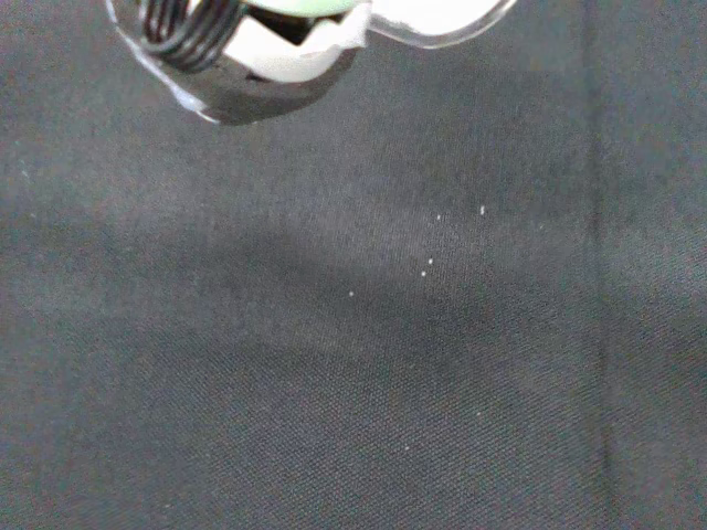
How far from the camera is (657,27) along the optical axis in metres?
0.22

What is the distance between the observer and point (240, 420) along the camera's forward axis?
0.15 metres

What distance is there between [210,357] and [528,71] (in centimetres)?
12.8

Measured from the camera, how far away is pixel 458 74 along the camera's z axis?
0.21 meters

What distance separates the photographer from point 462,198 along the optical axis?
0.18m

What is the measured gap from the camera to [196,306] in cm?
16.5

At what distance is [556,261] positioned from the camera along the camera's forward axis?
0.556 ft

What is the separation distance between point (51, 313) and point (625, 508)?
0.447ft

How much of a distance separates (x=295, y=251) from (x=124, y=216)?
0.05m

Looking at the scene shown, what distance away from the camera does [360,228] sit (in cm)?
17.6

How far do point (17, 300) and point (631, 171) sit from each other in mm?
162

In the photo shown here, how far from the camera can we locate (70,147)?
0.19 m

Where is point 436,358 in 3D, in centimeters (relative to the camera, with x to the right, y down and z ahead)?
(1.9, 2.1, 15.6)

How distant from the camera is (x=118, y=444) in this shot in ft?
0.48

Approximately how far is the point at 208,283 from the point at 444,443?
69 mm

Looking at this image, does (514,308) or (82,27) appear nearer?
(514,308)

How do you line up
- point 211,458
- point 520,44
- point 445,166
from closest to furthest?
point 211,458
point 445,166
point 520,44

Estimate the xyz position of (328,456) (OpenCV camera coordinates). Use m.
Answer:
(-0.006, 0.041, 0.145)

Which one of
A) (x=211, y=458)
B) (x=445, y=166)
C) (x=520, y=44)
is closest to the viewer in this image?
(x=211, y=458)

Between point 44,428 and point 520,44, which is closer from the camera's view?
point 44,428

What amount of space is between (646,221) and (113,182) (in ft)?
0.47

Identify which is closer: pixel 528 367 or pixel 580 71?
pixel 528 367

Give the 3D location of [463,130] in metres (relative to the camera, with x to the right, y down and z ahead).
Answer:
(0.031, -0.039, 0.194)
